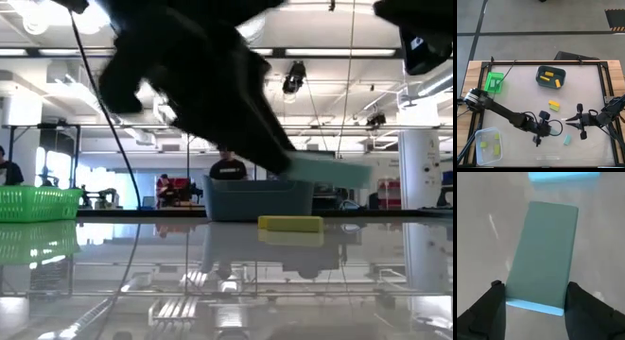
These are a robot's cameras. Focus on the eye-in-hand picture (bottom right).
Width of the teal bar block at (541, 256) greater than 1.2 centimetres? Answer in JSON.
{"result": true}
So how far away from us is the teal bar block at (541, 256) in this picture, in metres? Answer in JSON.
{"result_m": 0.110}
